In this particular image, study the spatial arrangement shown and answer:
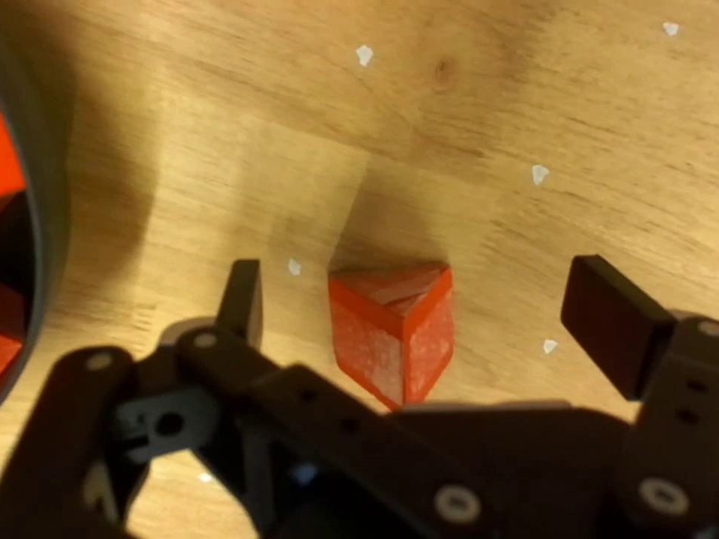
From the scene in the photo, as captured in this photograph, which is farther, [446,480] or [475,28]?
[475,28]

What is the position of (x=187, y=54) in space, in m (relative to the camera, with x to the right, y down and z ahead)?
(-0.059, -0.074, 0.184)

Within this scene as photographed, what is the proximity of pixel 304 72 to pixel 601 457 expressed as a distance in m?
0.151

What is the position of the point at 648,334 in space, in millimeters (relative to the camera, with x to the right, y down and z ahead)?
(65, 15, 129)

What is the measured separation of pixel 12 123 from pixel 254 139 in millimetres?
83

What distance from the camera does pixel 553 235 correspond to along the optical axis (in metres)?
0.209

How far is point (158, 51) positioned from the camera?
0.603 ft

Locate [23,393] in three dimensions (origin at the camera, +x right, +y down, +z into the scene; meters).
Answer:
(-0.139, 0.052, 0.220)

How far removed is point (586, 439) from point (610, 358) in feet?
0.199

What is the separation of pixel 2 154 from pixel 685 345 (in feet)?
0.574

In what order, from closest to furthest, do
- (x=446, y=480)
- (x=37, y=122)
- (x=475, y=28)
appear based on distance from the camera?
(x=446, y=480)
(x=37, y=122)
(x=475, y=28)

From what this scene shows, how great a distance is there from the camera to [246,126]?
192mm

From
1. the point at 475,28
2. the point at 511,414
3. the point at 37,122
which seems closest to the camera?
the point at 511,414

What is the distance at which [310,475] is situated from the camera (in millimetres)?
84

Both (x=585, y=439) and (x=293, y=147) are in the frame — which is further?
(x=293, y=147)

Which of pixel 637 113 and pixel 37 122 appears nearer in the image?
pixel 37 122

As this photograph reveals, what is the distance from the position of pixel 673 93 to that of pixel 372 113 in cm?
10.3

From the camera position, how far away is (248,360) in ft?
0.344

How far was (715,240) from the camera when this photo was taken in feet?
0.695

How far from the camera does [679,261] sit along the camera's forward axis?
0.214 m

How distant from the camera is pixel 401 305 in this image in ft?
0.610

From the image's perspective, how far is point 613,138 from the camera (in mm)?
199

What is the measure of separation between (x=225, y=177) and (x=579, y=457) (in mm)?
152
